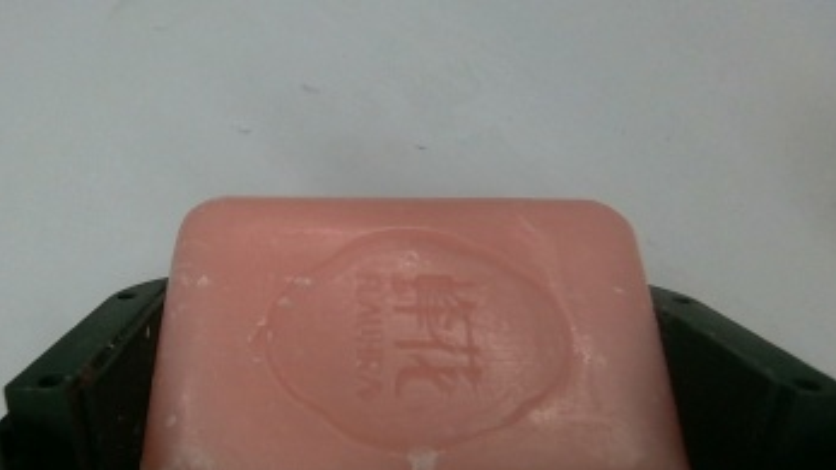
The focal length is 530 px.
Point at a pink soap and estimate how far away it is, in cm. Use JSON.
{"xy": [410, 384], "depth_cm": 7.1}
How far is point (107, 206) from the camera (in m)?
0.134
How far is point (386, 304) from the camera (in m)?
0.075
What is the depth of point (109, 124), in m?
0.145
